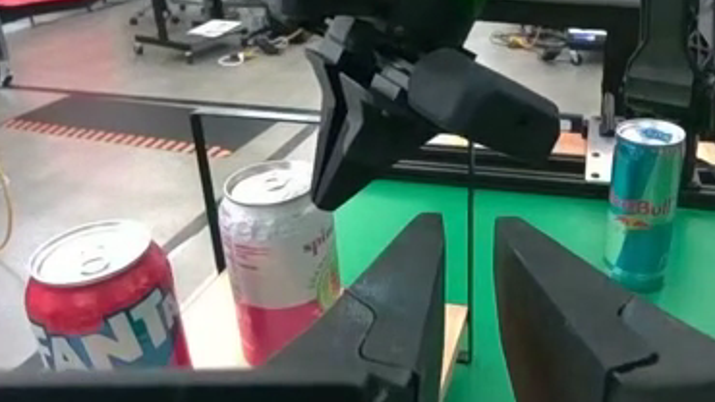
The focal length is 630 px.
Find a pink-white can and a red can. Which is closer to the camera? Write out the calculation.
Pink-white can: pixel (279, 242), depth ≈ 36.8 cm
Red can: pixel (99, 298), depth ≈ 27.8 cm
Compare the depths: 27.8 < 36.8
Closer: red can
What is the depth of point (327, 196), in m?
0.315
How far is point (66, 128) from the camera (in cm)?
313.7
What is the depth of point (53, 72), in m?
3.991
